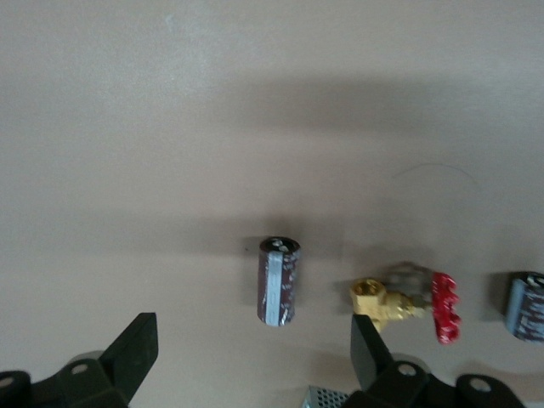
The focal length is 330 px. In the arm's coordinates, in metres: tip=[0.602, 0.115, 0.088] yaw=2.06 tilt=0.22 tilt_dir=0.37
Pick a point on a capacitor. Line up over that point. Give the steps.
Capacitor: pixel (278, 251)
Going straight down, the gripper lands at: (262, 263)
Offset right in the picture ~ 0.011 m
Offset up in the picture ~ 0.009 m
Picture right, in the arm's axes = (cos(yaw), sin(yaw)) = (cos(2.06), sin(2.06)) = (-0.470, 0.883)
Picture up, in the arm's axes = (-sin(yaw), cos(yaw)) = (-0.883, -0.470)
Move = offset right * picture right + offset up * picture up = 0.011 * (-0.470, 0.883) + 0.009 * (-0.883, -0.470) = (-0.013, 0.005) m
Goal = tip + move = (0.602, 0.115) + (-0.013, 0.005) = (0.589, 0.120) m
Distance to move = sqrt((-0.013)**2 + 0.005**2) = 0.014 m
Already lined up (within 0.02 m)? 0.014 < 0.02, so yes
